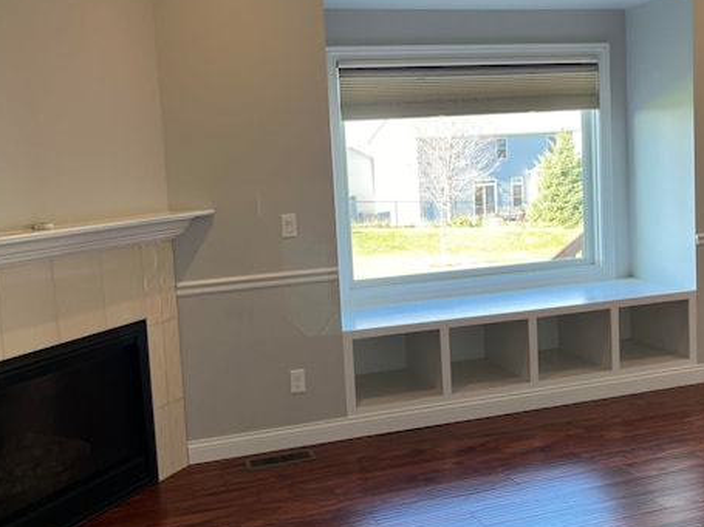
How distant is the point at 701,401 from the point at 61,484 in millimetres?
3268

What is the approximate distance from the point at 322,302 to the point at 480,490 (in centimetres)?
114

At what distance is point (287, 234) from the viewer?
339 centimetres

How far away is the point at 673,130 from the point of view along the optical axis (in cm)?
408

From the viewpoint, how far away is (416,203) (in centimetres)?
424

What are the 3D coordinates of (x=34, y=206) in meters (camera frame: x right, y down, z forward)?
(-1.23, -0.22, 2.69)

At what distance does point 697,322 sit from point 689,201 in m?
0.71

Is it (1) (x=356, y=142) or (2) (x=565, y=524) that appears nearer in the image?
(2) (x=565, y=524)

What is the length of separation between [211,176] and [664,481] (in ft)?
7.84

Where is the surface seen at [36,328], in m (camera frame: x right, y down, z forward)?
(-1.19, 0.24, 2.66)

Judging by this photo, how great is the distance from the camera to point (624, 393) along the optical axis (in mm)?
4049

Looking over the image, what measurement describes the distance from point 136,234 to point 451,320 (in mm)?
1667

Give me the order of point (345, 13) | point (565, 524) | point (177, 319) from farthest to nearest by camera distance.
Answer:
point (345, 13) > point (177, 319) > point (565, 524)

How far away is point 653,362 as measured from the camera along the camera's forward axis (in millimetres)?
4145

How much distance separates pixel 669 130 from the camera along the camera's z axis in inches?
162

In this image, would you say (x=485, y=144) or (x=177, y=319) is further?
(x=485, y=144)

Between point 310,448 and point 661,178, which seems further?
point 661,178

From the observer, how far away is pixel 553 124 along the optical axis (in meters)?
4.44

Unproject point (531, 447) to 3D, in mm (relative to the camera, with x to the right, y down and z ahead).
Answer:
(864, 884, 3410)

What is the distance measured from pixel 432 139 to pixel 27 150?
7.72ft

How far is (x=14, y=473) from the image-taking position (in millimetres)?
2706

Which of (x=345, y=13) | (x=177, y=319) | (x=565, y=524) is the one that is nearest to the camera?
(x=565, y=524)

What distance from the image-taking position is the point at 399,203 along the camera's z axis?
421cm
